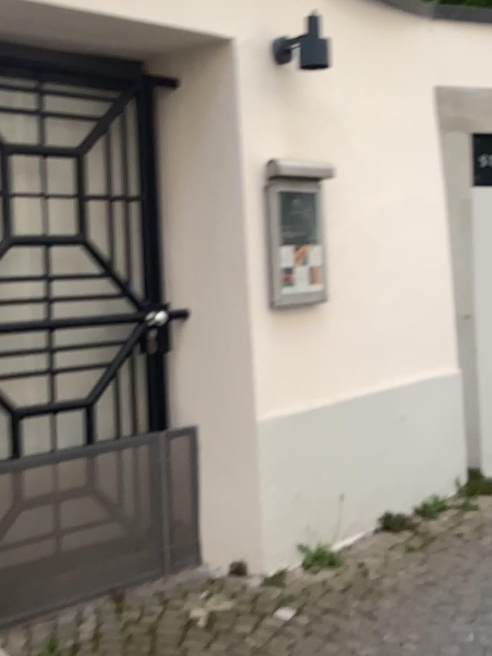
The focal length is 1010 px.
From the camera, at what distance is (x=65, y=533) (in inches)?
147

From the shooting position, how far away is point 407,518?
15.4 feet

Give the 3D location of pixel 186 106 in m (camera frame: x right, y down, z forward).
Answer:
(-0.24, -0.89, 4.03)

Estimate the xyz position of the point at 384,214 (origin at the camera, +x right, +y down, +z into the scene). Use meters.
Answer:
(0.66, -0.54, 4.82)

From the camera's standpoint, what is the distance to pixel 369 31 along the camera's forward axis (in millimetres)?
4846

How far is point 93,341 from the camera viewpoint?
3.97 metres

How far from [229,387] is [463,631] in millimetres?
1241

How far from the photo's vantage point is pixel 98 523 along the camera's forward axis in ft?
12.6

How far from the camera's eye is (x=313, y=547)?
4.23 meters

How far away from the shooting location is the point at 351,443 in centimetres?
449

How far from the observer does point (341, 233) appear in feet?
14.9

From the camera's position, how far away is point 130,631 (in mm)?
3462

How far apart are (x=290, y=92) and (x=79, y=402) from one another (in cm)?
156

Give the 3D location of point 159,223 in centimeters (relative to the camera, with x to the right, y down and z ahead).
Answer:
(-36, -44, 420)
